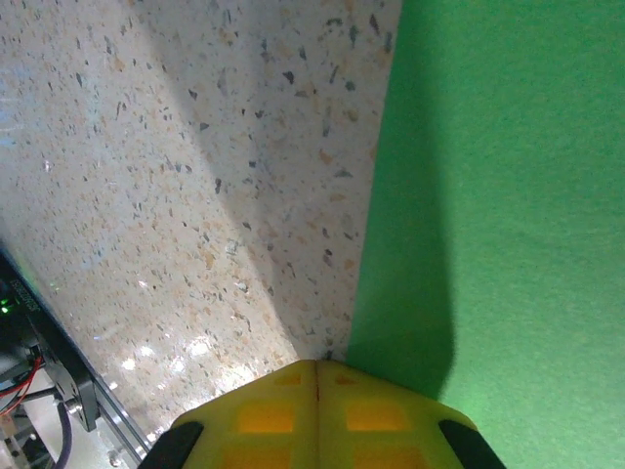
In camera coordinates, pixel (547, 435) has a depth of 0.061 meters.
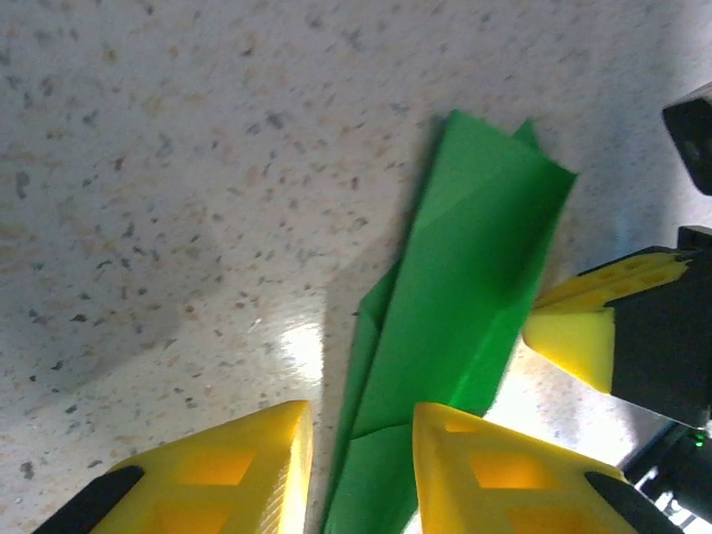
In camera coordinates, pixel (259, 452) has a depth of 0.070 meters.
